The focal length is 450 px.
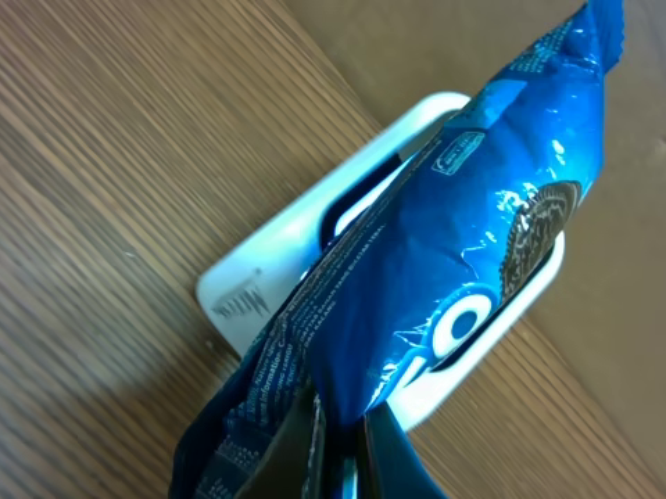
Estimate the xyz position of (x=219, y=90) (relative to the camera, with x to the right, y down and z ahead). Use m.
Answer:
(-0.056, -0.079, 0.225)

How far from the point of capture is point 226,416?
97 mm

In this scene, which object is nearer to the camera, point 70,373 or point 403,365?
point 403,365

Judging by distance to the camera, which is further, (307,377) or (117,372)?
(117,372)

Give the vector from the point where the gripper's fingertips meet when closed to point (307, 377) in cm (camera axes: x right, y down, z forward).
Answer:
(-0.6, -0.9, -0.7)

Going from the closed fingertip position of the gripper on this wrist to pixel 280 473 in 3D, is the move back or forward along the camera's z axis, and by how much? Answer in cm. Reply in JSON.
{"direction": "back", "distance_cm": 3.5}

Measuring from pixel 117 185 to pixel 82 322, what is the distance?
2.25 inches

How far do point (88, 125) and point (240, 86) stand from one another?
77mm

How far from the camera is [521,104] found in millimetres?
97

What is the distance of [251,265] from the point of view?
0.165 m

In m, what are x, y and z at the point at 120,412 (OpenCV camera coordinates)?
(-0.077, 0.059, 0.163)

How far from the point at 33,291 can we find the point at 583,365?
1.062ft

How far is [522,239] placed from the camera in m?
0.094

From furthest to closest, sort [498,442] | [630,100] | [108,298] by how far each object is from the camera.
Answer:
[498,442], [630,100], [108,298]

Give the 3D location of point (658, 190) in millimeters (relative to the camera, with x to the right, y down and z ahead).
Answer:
(166, -30, 224)

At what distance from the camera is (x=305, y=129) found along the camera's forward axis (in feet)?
0.802

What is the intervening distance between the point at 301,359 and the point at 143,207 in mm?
129

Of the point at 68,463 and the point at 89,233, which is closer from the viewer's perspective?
the point at 68,463

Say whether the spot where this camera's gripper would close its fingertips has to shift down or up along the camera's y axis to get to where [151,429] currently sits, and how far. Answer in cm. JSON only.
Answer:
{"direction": "down", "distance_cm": 3.2}

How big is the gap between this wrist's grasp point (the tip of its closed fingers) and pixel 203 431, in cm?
3.0

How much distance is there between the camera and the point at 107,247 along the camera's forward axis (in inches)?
6.97

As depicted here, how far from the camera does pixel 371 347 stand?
0.084 m

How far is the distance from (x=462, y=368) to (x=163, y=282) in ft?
0.400

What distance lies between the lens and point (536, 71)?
9.8 cm

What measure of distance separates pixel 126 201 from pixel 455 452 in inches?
7.87

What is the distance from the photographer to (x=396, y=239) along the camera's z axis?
90 millimetres

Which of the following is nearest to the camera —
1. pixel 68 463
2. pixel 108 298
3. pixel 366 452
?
pixel 366 452
